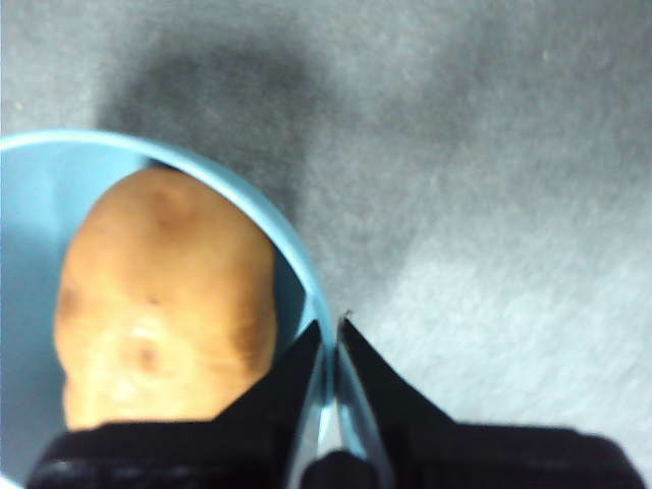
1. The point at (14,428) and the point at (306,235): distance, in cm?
Approx. 11.0 centimetres
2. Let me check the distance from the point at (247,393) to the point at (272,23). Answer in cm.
Approx. 10.8 centimetres
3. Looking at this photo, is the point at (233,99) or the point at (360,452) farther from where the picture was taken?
The point at (233,99)
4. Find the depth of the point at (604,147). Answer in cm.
Approx. 13.5 centimetres
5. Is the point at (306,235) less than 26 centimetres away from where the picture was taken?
Yes
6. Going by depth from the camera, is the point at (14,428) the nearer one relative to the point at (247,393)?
No
